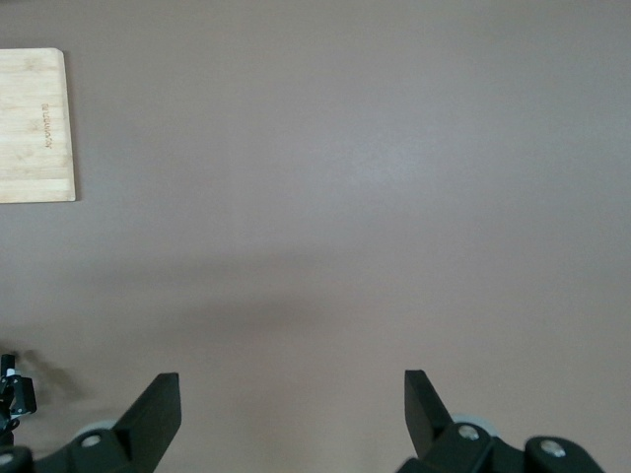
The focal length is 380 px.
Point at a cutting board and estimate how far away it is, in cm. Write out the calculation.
Location: (35, 147)
Opposite edges: (37, 48), (37, 201)
Apparent size = 201 - 48 = 153 px
True size: about 23.9 cm
Distance = focal length * true size / apparent size = 380 * 23.9 / 153 = 59.4 cm
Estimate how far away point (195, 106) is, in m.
0.61
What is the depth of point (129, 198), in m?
0.63
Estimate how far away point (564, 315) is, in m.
0.64
